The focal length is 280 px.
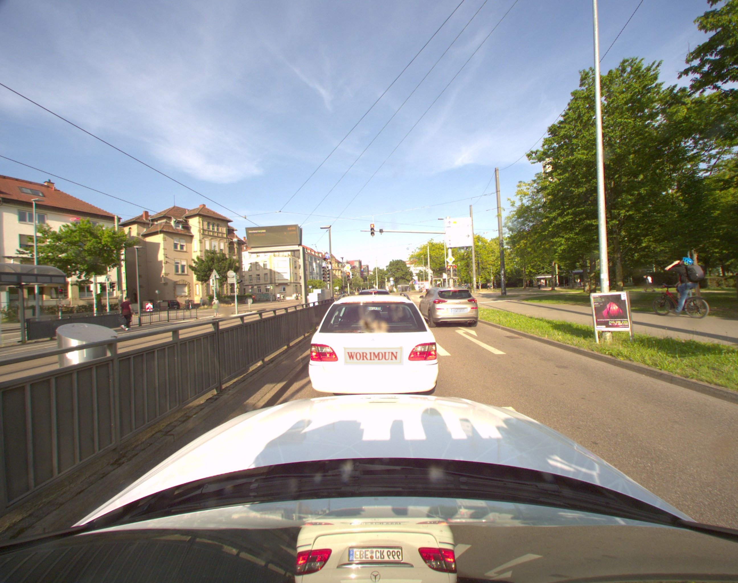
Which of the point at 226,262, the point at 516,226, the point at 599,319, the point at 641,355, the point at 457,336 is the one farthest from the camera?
the point at 226,262

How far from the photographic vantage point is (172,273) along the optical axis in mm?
45032

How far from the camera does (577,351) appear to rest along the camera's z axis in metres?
6.37

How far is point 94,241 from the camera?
2735cm

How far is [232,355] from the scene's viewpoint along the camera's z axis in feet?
13.3

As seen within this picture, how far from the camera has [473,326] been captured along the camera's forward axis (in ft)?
36.0

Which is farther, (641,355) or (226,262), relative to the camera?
(226,262)

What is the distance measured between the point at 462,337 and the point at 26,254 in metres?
38.9

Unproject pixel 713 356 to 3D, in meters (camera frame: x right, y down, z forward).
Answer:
(5.84, 1.13, 4.75)

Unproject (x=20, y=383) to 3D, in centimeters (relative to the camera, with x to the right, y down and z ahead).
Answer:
(-727, 190, 568)

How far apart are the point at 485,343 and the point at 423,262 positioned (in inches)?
2428

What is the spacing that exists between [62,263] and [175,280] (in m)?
18.3

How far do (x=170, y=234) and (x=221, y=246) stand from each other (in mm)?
7908

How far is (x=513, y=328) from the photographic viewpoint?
9648mm

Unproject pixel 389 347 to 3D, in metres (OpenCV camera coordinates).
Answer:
(0.20, 0.70, 3.44)

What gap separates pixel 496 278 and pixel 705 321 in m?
75.7

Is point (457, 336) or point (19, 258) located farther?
point (19, 258)

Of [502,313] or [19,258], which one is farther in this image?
[19,258]

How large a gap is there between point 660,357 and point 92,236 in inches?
1640

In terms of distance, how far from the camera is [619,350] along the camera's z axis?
554cm

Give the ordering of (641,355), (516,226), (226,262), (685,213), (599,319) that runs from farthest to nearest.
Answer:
(226,262) > (516,226) > (685,213) > (599,319) > (641,355)

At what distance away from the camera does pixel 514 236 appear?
24.1 m

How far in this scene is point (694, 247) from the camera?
40.3 ft
